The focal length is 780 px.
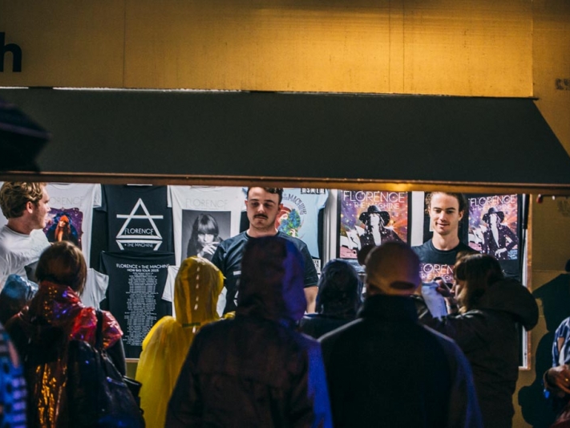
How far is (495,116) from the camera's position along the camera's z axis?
6.37 meters

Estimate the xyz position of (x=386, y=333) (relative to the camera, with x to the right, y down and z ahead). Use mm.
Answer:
(488, 572, 3751)

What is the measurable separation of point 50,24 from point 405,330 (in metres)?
4.42

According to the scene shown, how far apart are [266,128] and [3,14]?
255cm

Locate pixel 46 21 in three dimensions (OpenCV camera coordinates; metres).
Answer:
(-2.02, -1.63, 6.65)

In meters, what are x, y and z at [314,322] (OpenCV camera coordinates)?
(0.19, 0.68, 4.92)

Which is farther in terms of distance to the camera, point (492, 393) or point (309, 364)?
point (492, 393)

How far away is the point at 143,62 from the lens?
21.8ft

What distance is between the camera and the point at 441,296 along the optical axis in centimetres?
612

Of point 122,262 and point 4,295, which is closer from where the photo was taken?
point 4,295

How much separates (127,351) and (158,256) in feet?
2.86

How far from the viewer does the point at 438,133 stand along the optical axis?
6068 mm

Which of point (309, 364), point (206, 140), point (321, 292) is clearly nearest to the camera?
point (309, 364)

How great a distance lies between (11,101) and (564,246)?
15.9 ft

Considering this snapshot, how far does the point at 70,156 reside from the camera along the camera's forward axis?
5705mm

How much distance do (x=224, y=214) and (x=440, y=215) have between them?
191 centimetres

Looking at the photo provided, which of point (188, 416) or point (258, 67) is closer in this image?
point (188, 416)

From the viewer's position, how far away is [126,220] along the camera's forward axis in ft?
22.5

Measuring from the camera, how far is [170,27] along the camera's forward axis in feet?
21.9

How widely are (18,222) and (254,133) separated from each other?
7.65 feet

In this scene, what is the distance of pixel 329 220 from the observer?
6848 mm

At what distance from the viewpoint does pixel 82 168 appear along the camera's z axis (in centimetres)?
560

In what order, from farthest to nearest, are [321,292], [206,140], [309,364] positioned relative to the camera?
1. [206,140]
2. [321,292]
3. [309,364]
